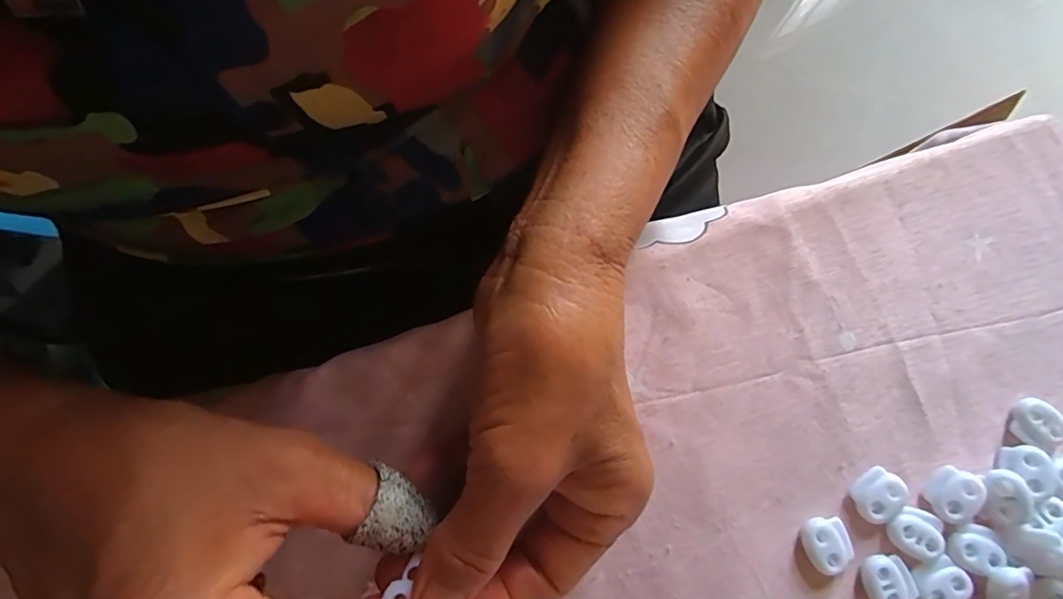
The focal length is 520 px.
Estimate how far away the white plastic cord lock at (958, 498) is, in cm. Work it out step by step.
Opposite edges: (931, 475), (978, 512)
Real span ≈ 2.5 cm
Apparent span = sqrt((978 - 931)^2 + (512 - 475)^2) = 60 px
Distance from the camera = focal length * real span / apparent span = 520 * 2.5 / 60 = 21.7 cm
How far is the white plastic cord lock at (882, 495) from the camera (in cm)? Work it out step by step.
Opposite edges: (858, 513), (900, 477)
Real span ≈ 2.3 cm
Apparent span = sqrt((900 - 858)^2 + (513 - 477)^2) = 55 px
Distance from the camera = focal length * real span / apparent span = 520 * 2.3 / 55 = 21.7 cm
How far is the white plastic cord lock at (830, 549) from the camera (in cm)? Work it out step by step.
Opposite edges: (832, 516), (832, 576)
Real span ≈ 2.5 cm
Apparent span = 576 - 516 = 60 px
Distance from the camera = focal length * real span / apparent span = 520 * 2.5 / 60 = 21.7 cm
